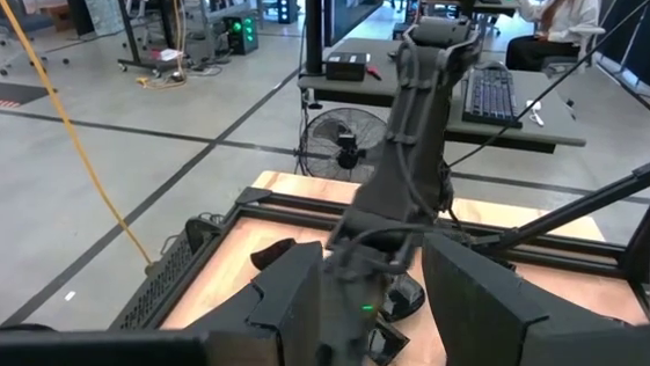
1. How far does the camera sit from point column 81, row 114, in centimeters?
The camera is 337.8 centimeters from point column 81, row 114.
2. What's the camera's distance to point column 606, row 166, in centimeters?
Somewhere near 268.3 centimeters.
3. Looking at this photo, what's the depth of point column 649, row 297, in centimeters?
It's about 59.0 centimeters away.
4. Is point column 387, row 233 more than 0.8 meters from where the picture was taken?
Nope.
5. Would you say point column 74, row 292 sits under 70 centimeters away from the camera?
Nope.
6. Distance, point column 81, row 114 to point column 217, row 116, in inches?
approx 47.9 inches
